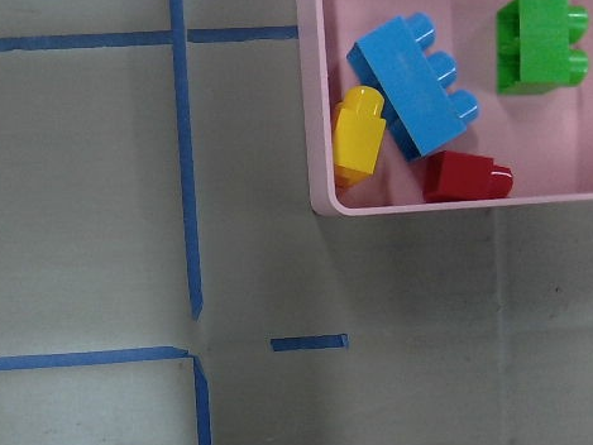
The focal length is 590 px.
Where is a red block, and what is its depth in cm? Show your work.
Location: (458, 177)
Edges: (426, 176), (511, 176)
Size in the image = 511 − 426 = 85 px
Real size ≈ 6.2 cm
Distance = focal length × real size ÷ size in the image = 590 × 6.2 ÷ 85 = 43.0 cm
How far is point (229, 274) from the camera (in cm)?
45.4
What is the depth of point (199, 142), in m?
0.45
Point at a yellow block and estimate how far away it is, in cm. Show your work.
Location: (359, 127)
Edges: (359, 86), (359, 181)
Size in the image = 181 − 86 = 95 px
Real size ≈ 6.6 cm
Distance = focal length × real size ÷ size in the image = 590 × 6.6 ÷ 95 = 41.0 cm
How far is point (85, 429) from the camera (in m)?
0.46
